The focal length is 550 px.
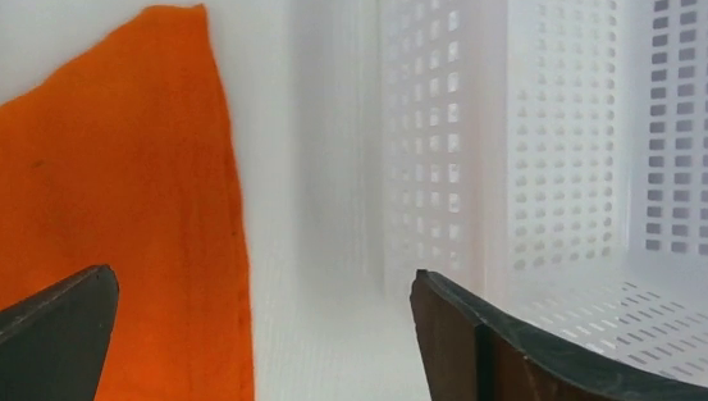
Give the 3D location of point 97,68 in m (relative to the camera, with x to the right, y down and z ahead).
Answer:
(-0.097, -0.050, 0.199)

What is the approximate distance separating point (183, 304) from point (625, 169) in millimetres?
307

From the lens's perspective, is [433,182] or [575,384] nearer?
[575,384]

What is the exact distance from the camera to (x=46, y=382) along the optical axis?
0.322 ft

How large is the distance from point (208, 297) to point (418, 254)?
4.45 inches

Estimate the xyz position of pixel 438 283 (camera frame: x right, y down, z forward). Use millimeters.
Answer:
(20, 20, 135)

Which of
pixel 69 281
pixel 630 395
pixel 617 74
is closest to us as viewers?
pixel 630 395

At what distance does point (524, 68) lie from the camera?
330mm

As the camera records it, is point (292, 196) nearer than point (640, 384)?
No

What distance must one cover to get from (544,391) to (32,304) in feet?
0.32

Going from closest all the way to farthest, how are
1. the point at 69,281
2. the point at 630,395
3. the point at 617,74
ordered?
the point at 630,395 < the point at 69,281 < the point at 617,74

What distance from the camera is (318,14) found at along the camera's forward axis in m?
0.25

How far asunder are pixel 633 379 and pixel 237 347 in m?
0.18

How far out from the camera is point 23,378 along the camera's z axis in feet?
0.30

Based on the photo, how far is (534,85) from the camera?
33.5 centimetres

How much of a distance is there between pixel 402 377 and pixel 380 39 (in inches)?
6.79

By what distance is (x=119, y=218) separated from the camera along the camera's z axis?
0.672 ft

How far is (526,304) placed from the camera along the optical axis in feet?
1.11

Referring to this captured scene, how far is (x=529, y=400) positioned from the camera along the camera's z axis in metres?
0.08

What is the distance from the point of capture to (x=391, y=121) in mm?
278

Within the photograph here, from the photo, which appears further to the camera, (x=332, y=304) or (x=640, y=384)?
(x=332, y=304)

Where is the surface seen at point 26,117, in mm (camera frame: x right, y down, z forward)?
(-118, -30, 185)

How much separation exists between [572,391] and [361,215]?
0.20 metres
